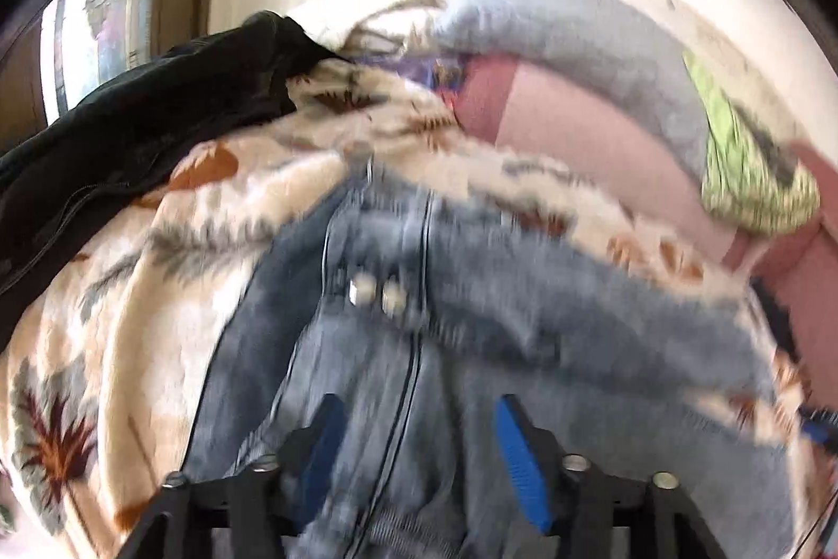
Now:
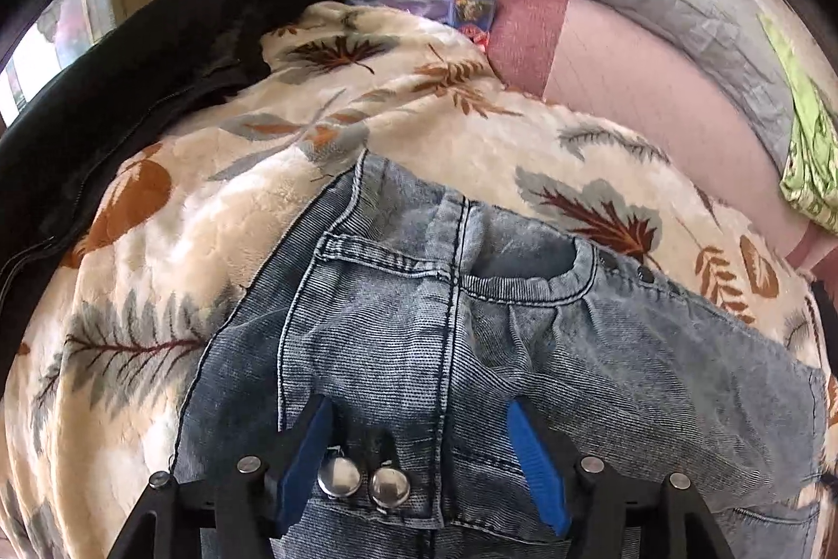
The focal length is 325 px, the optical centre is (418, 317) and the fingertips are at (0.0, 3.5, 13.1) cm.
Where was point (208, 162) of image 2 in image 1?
[263, 158]
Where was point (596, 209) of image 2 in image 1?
[525, 209]
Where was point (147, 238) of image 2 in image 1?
[222, 191]
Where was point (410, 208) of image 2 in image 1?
[401, 191]
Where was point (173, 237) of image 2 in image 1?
[242, 193]
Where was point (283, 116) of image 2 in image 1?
[311, 140]
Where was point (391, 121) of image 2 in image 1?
[386, 149]
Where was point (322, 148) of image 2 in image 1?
[348, 156]
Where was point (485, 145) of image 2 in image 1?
[449, 169]
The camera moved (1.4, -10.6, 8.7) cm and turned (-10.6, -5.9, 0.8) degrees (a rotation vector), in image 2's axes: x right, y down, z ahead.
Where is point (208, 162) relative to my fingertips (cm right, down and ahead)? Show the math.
In image 1: (263, 158)
Lens distortion: too large to triangulate
Estimated depth ≈ 18.2 cm
Right of the camera ≈ -15.4 cm
Down from the camera ≈ -11.4 cm
Offset = (right, down, depth) - fingertips = (-15.4, -11.4, 18.2) - (0.0, 3.5, 13.1) = (-15.4, -14.9, 5.1) cm
Would the fingertips close on that exact spot? no
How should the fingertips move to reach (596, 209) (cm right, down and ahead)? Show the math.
In image 1: (525, 209)
Lens distortion: significant, but it mostly cancels in the depth
With the camera's turn undone = (525, 209) rotated by (10.6, 5.9, -0.8) degrees = (573, 128)
Disparity in y = 128 - 209 = -81 px
Pixels from centre = 128 - 317 = -189 px
Depth = (focal length * move down - pixels from centre * move ahead) / disparity = (325 * (-10.6) - (-189) * 8.7) / (-81) = (-3445 - (-1644.3)) / (-81) = -1800.7 / (-81) = 22.2 cm
Right of the camera ≈ 14.3 cm
Down from the camera ≈ -8.7 cm
Offset = (right, down, depth) - fingertips = (14.3, -8.7, 22.2) - (0.0, 3.5, 13.1) = (14.3, -12.2, 9.1) cm
Would the fingertips close on that exact spot? no
